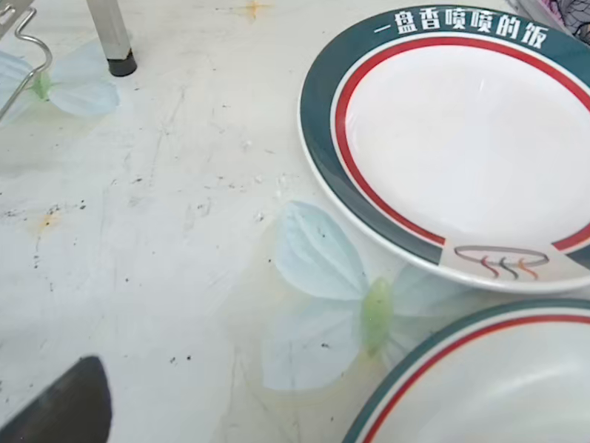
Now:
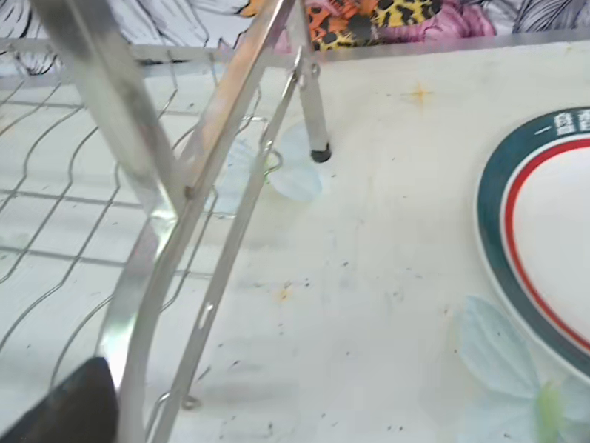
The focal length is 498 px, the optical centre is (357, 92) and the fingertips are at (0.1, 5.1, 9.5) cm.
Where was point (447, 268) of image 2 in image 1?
[268, 175]
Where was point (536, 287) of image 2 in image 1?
[369, 182]
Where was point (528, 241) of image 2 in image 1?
[362, 139]
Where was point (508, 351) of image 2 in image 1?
[333, 253]
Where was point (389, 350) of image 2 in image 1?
[184, 270]
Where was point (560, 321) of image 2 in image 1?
[395, 213]
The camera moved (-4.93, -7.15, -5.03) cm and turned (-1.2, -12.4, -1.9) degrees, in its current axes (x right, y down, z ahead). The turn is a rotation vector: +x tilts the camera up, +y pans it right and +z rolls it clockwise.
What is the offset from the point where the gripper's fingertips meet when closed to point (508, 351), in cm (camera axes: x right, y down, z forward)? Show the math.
In image 1: (333, 253)
Lens distortion: small, but non-square pixels can throw off triangulation
Depth by eye ≈ 28.6 cm
Right of the camera ≈ 8.7 cm
Down from the camera ≈ 13.8 cm
Offset = (right, down, depth) - fingertips = (8.7, 13.8, 28.6) - (0.1, 5.1, 9.5) = (8.6, 8.7, 19.1) cm
Would closing now pinch that exact spot? no
